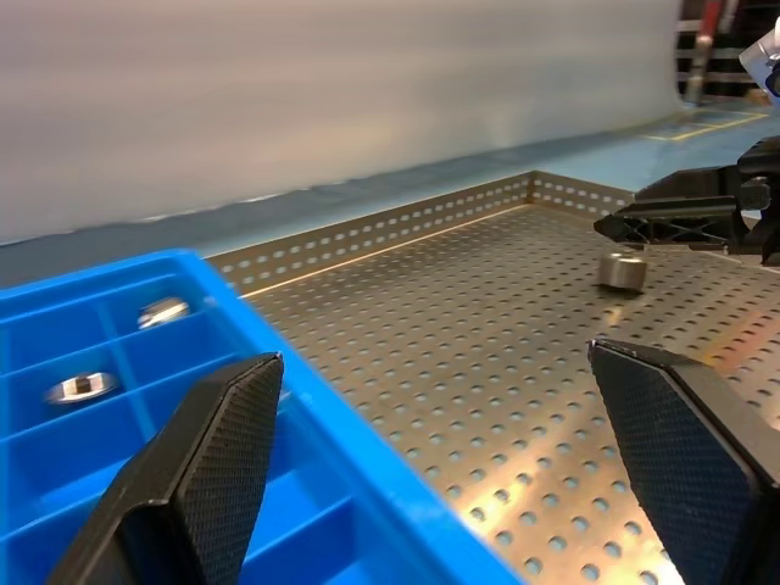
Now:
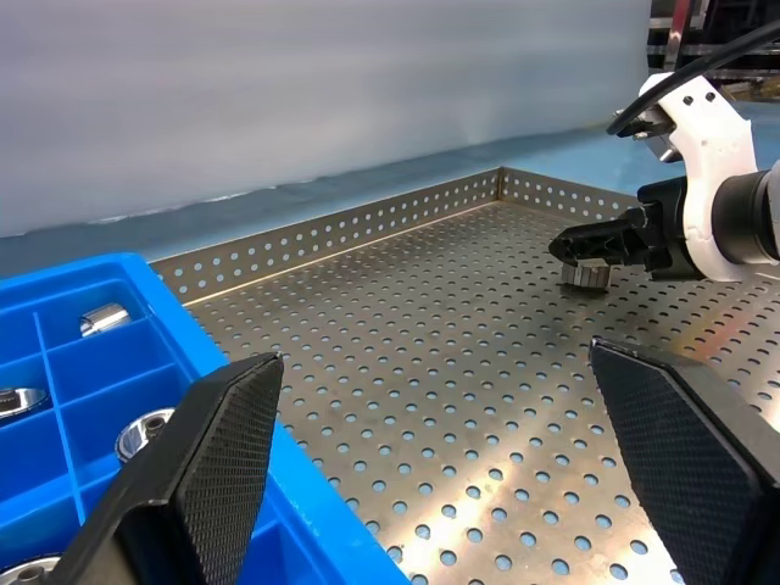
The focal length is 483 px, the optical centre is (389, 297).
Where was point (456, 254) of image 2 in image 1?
[491, 254]
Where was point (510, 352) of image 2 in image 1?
[550, 350]
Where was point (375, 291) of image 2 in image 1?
[415, 290]
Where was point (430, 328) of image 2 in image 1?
[470, 325]
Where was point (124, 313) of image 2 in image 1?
[184, 306]
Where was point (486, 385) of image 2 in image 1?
[529, 380]
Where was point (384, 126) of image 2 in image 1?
[415, 129]
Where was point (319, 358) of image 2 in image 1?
[365, 353]
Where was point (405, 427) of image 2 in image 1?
[452, 417]
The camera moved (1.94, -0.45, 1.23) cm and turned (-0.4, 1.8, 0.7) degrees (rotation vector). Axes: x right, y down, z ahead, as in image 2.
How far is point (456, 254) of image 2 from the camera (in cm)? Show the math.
Same point in image 1: (491, 254)
Lens distortion: small
With the camera's turn undone = (491, 254) rotated by (0.4, -1.8, -0.7) degrees = (475, 250)
Shift in x = 475 - 456 = 19 px
Pixels from centre = 475 - 389 = 86 px
Depth = (focal length * move right - pixels from centre * move ahead) / shift = (483 * 1.94 - 86 * 1.23) / 19 = (937.02 - 105.78) / 19 = 831.24 / 19 = 43.7 cm
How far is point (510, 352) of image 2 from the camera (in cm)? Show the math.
Same point in image 1: (550, 350)
Lens distortion: small
With the camera's turn undone = (550, 350) rotated by (0.4, -1.8, -0.7) degrees = (534, 344)
Shift in x = 534 - 510 = 24 px
Pixels from centre = 534 - 389 = 145 px
Depth = (focal length * move right - pixels from centre * move ahead) / shift = (483 * 1.94 - 145 * 1.23) / 24 = (937.02 - 178.35) / 24 = 758.67 / 24 = 31.6 cm
